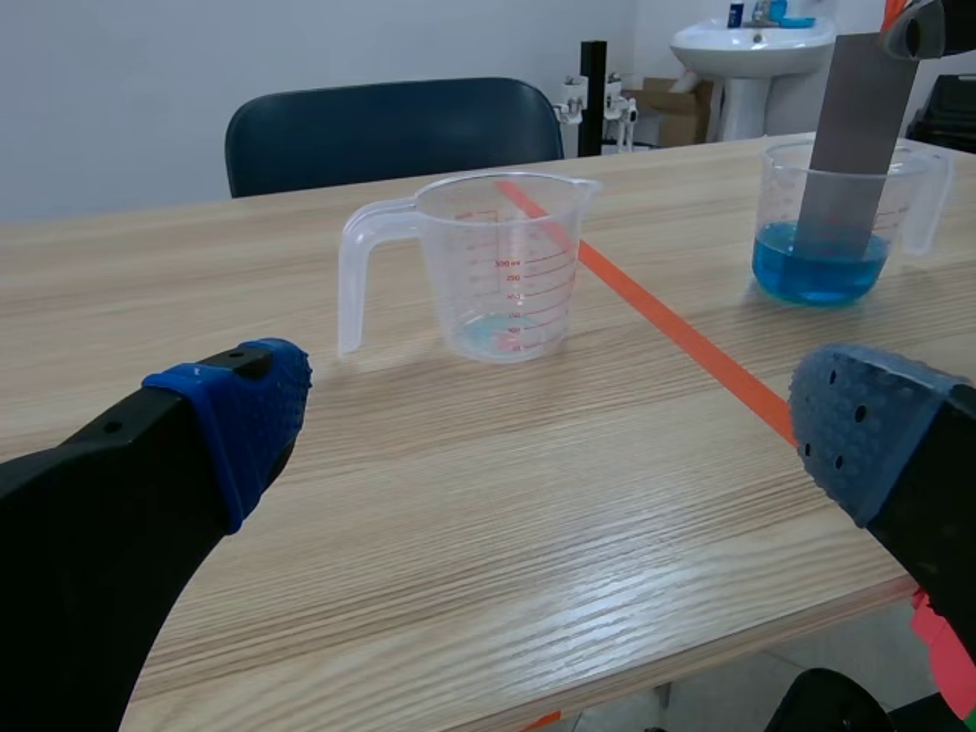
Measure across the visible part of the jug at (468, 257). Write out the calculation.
Actual size ≈ 10.6 cm
Endpoints: (464, 354), (473, 174)
Apparent size = √((473 − 464)² + (354 − 174)²) = 180 px
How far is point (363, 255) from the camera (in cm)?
31.5
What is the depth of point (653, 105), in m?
2.51
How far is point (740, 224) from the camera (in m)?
0.52
